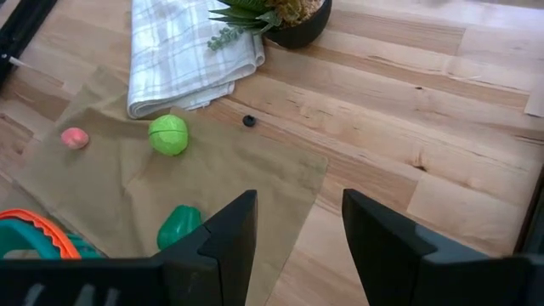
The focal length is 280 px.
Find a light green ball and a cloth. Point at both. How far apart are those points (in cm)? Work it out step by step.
Light green ball: at (168, 133), depth ≈ 34.1 cm
Cloth: at (184, 75), depth ≈ 38.0 cm
Offset across the image ≈ 8.3 cm
Depth offset = 38.0 - 34.1 = 3.9 cm
Straight-line distance = √(offset across the image² + depth offset²) = √(8.3² + 3.9²) = 9.2 cm
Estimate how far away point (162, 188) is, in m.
0.36
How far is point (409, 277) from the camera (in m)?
0.06
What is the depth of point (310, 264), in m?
0.28
